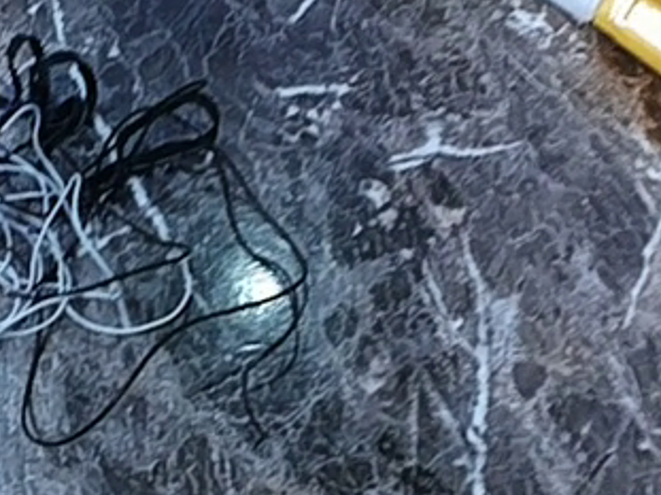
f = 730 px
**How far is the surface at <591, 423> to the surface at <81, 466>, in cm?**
21.2 cm

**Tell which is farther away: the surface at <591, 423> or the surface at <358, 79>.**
The surface at <358, 79>

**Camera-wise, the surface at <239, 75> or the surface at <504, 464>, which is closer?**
The surface at <504, 464>

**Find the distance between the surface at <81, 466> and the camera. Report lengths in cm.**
27.1 cm

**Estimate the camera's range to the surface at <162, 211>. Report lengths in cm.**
33.3 cm

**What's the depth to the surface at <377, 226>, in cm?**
33.6 cm

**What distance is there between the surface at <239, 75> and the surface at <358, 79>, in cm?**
6.3 cm

